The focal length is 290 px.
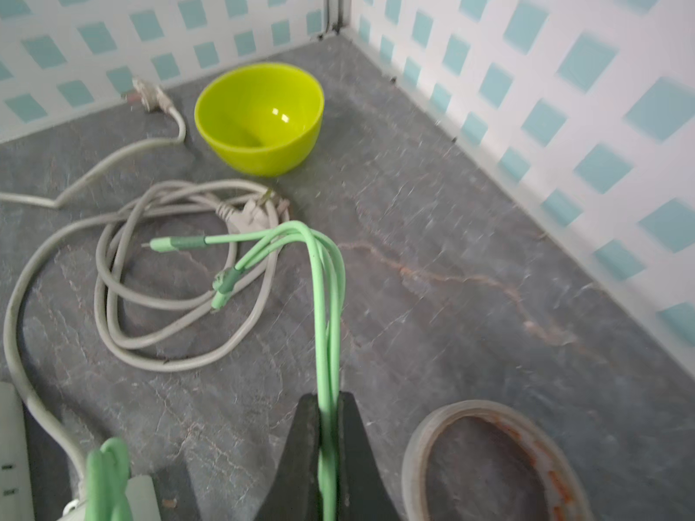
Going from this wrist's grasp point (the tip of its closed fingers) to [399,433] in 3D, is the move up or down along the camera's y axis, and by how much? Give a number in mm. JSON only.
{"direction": "down", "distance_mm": 55}

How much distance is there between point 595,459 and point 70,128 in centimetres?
54.7

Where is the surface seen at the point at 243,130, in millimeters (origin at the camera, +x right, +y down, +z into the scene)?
(-104, -121, 281)

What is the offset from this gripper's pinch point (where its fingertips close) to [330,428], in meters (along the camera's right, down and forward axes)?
(0.001, -0.004, -0.013)

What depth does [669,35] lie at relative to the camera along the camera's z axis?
0.192 meters

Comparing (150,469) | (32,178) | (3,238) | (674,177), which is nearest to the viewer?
(150,469)

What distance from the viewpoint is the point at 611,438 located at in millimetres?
199

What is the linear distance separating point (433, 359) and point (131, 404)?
21.0 centimetres

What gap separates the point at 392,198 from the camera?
0.279 m

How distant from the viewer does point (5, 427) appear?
16.4 cm

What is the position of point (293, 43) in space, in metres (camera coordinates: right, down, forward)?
(-0.090, -0.335, 0.468)

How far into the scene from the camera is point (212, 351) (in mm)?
205

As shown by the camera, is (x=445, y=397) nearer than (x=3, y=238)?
Yes

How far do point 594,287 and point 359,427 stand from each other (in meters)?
0.255

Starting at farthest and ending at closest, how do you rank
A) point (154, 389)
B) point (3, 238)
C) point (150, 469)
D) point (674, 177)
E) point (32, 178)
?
point (32, 178) > point (3, 238) > point (674, 177) > point (154, 389) > point (150, 469)

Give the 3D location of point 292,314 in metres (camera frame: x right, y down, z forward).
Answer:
(-0.043, 0.038, 0.224)

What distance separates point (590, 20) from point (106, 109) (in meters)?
0.476

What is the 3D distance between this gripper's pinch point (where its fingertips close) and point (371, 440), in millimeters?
112

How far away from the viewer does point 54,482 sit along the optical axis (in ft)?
0.551

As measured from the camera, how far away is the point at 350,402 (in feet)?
0.294

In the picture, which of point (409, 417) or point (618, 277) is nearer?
point (409, 417)

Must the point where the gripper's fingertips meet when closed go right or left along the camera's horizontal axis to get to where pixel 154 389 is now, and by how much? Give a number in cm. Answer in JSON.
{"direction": "left", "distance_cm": 12.8}

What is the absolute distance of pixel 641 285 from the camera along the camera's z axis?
0.861ft

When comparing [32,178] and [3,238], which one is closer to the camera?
[3,238]

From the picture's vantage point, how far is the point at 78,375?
0.647ft

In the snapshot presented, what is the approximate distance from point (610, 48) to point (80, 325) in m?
0.436

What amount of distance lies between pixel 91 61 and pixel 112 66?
0.023m
